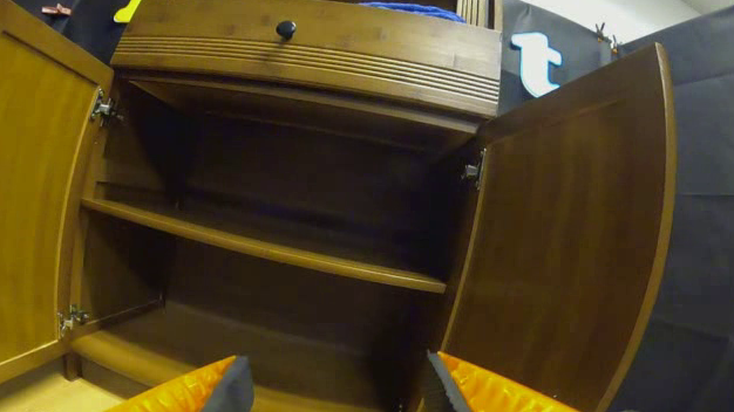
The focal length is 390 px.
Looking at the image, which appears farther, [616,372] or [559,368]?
[559,368]

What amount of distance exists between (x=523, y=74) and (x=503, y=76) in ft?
0.236

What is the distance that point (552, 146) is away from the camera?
279 millimetres

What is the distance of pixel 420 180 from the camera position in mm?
792

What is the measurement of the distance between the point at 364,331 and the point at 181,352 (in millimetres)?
386

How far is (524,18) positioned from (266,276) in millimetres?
1260

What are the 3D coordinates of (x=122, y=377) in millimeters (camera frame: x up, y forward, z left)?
(-345, 485, 411)

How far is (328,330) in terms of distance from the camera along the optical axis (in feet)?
2.524

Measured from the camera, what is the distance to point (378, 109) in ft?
1.450

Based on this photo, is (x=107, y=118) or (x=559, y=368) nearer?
(x=559, y=368)

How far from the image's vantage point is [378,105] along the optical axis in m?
0.439

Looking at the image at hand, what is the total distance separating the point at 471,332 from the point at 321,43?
416 mm

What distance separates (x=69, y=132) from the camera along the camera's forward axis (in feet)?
1.179

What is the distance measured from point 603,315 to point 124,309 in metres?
0.720

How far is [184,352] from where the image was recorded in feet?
1.779

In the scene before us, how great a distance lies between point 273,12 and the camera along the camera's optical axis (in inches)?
17.09

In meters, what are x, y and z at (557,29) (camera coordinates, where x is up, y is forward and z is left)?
(0.716, 1.111, -0.714)

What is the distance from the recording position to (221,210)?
0.766 metres

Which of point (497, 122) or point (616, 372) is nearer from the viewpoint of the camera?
point (616, 372)

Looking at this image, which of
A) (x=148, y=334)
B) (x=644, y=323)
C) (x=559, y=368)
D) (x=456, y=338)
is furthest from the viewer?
(x=148, y=334)

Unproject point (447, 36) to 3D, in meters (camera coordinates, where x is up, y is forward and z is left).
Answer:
(0.247, 0.435, -0.108)

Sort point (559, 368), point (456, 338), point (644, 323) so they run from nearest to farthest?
point (644, 323), point (559, 368), point (456, 338)

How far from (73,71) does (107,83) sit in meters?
0.078
